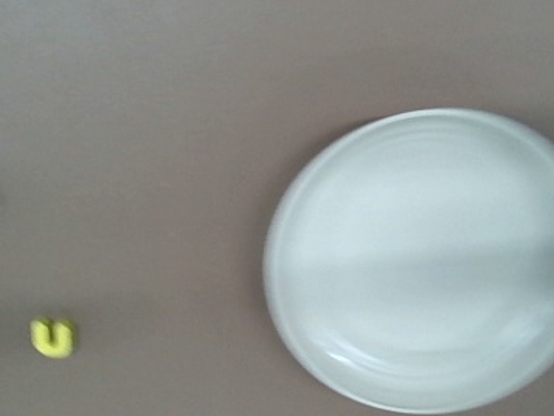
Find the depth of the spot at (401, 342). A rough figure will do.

15 inches

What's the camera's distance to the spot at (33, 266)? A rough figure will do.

16 inches

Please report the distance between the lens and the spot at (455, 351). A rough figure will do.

15 inches

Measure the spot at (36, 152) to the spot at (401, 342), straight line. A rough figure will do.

10 inches

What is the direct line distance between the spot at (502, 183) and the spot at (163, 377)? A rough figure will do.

10 inches

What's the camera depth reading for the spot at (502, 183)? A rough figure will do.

14 inches

